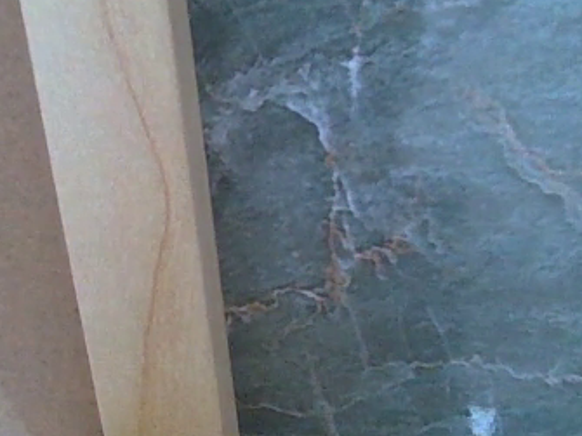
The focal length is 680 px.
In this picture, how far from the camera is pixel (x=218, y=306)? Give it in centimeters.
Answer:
Approx. 8.2 centimeters.
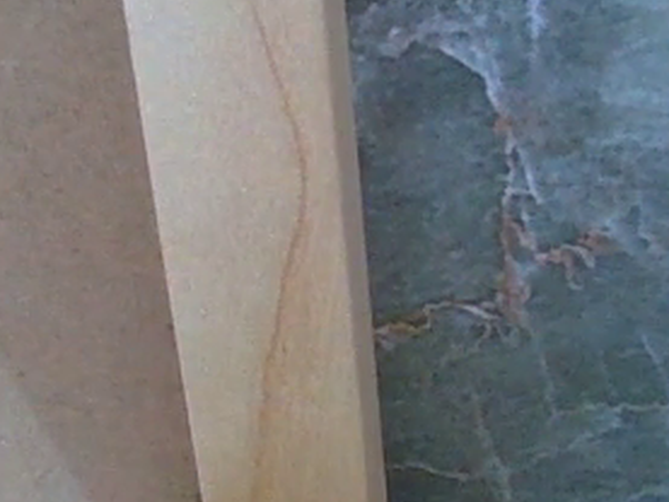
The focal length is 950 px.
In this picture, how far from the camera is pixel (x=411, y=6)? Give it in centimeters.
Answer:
Approx. 8.2 centimeters.
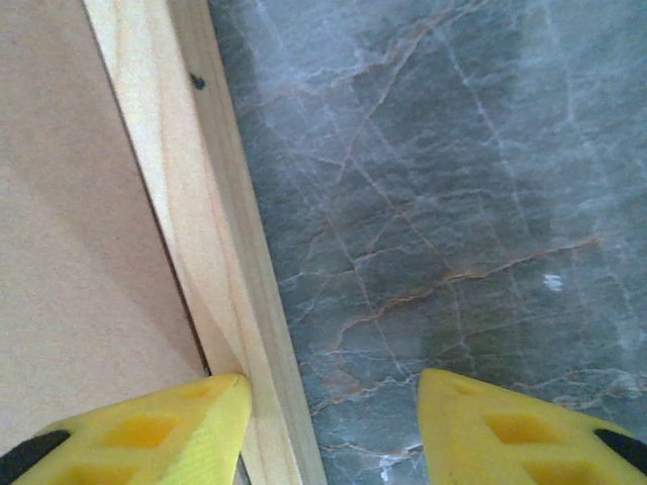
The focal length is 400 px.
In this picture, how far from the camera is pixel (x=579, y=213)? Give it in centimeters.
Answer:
Approx. 7.4 centimeters.
